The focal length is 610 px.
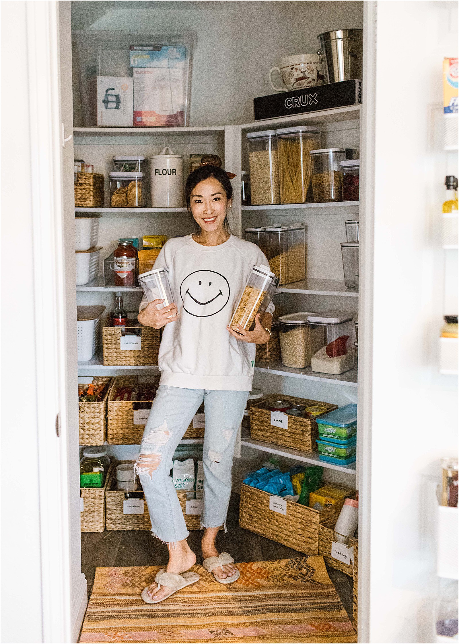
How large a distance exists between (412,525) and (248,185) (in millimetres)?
1912

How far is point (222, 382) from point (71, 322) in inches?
27.5

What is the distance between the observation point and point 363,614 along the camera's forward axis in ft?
5.03

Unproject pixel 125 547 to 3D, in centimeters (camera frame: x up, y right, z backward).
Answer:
(-107, -49, -288)

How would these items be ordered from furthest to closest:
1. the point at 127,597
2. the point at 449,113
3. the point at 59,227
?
the point at 127,597 > the point at 59,227 > the point at 449,113

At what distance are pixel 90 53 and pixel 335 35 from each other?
1187 mm

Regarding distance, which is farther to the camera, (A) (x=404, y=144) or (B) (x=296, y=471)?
(B) (x=296, y=471)

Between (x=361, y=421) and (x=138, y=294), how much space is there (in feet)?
6.62

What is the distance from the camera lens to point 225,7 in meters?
3.11

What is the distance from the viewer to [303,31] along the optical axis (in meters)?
3.07

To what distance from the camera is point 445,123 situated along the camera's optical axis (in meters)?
1.30

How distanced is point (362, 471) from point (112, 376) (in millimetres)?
2088

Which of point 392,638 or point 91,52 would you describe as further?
point 91,52

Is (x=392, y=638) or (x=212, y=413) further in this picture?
(x=212, y=413)

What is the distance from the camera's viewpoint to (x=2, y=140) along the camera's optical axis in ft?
5.13

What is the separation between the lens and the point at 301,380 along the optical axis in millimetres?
3264

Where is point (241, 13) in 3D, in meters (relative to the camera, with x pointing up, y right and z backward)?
(1.60, 0.06, -3.16)

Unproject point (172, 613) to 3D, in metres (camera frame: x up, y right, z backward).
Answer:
(-1.13, -0.22, -2.37)

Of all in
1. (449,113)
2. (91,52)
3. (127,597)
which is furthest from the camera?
(91,52)

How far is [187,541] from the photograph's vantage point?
294 centimetres

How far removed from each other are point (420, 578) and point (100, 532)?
6.46 feet

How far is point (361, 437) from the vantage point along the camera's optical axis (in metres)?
1.69

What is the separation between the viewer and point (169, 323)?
2.64 metres
